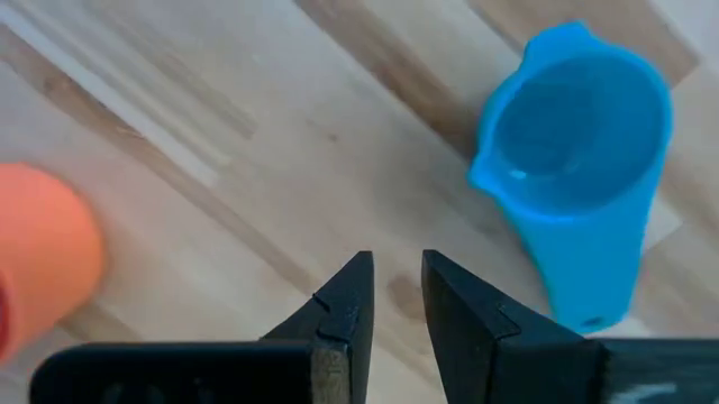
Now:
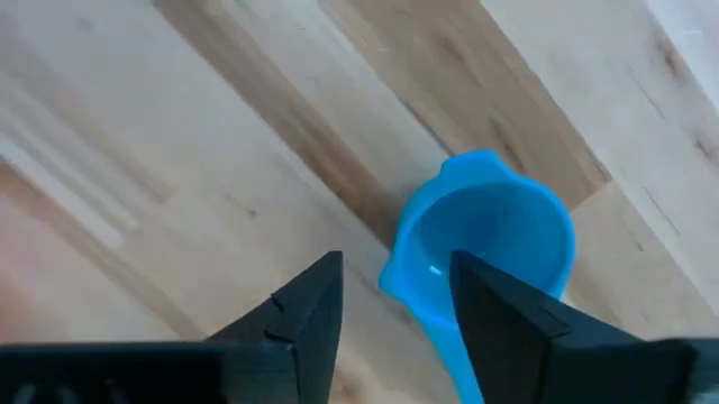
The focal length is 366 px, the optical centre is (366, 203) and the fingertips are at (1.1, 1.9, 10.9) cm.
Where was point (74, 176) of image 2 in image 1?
[169, 119]
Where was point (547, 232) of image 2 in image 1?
[642, 110]
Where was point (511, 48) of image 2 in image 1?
out of view
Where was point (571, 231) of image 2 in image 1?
[668, 111]
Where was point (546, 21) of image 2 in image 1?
out of view
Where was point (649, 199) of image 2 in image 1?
out of view
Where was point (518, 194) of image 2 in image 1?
[609, 69]
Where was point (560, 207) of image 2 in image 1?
[657, 80]
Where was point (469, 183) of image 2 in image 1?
[557, 59]
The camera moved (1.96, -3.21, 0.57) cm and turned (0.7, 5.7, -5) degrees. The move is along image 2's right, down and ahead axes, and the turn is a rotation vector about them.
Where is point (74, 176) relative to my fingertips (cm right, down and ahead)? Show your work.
In image 1: (169, 119)
Lens distortion: small
Without the rotation = (169, 119) rotated by (-0.7, -5.7, 5) degrees = (129, 99)
Parallax in y = 99 - 176 = -77 px
Pixels from centre = 99 - 203 = -104 px
Depth = (focal length × move down - pixels from centre × move ahead) / parallax = (366 × (-3.21) - (-104) × 0.57) / (-77) = (-1174.86 - (-59.28)) / (-77) = -1115.58 / (-77) = 14.5 cm
Right of the camera ≈ -11.8 cm
Down from the camera ≈ -1.1 cm
Offset = (right, down, depth) - fingertips = (-11.8, -1.1, 14.5) - (1.1, 1.9, 10.9) = (-12.9, -3.0, 3.6) cm
Between the fingers? no
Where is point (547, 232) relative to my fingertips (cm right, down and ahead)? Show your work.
In image 1: (642, 110)
Lens distortion: small
Without the rotation = (642, 110) rotated by (-0.7, -5.7, 5) degrees = (594, 142)
Parallax in y = 142 - 232 = -90 px
Pixels from centre = 142 - 203 = -61 px
Depth = (focal length × move down - pixels from centre × move ahead) / parallax = (366 × (-3.21) - (-61) × 0.57) / (-90) = (-1174.86 - (-34.77)) / (-90) = -1140.09 / (-90) = 12.7 cm
Right of the camera = (x - centre x) × depth / focal length = (547 - 366) × 12.7 / 366 = 6.3 cm
Down from the camera = (y - centre y) × depth / focal length = (232 - 203) × 12.7 / 366 = 1.0 cm
Offset = (right, down, depth) - fingertips = (6.3, 1.0, 12.7) - (1.1, 1.9, 10.9) = (5.2, -0.9, 1.8) cm
Between the fingers? no
